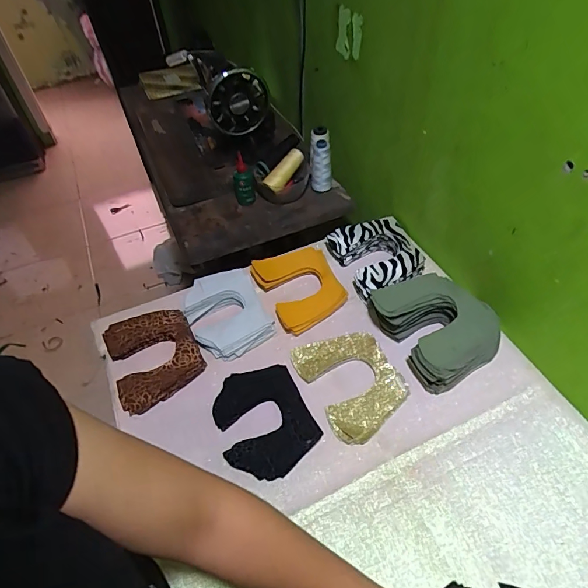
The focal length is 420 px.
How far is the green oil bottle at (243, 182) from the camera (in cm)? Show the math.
Opposite edges: (240, 152), (244, 206)
True span ≈ 11.5 cm
Apparent span = sqrt((244 - 240)^2 + (206 - 152)^2) = 54 px
Distance = focal length * true span / apparent span = 420 * 11.5 / 54 = 89.4 cm
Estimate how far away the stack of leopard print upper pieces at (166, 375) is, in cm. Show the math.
Opposite edges: (115, 322), (145, 412)
True span ≈ 15.3 cm
Apparent span = sqrt((145 - 115)^2 + (412 - 322)^2) = 95 px
Distance = focal length * true span / apparent span = 420 * 15.3 / 95 = 67.6 cm
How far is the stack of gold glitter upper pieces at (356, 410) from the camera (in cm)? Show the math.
Opposite edges: (305, 344), (365, 442)
True span ≈ 17.3 cm
Apparent span = sqrt((365 - 305)^2 + (442 - 344)^2) = 115 px
Distance = focal length * true span / apparent span = 420 * 17.3 / 115 = 63.2 cm
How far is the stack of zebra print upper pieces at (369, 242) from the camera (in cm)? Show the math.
Opposite edges: (355, 223), (396, 283)
True span ≈ 13.4 cm
Apparent span = sqrt((396 - 355)^2 + (283 - 223)^2) = 73 px
Distance = focal length * true span / apparent span = 420 * 13.4 / 73 = 77.1 cm
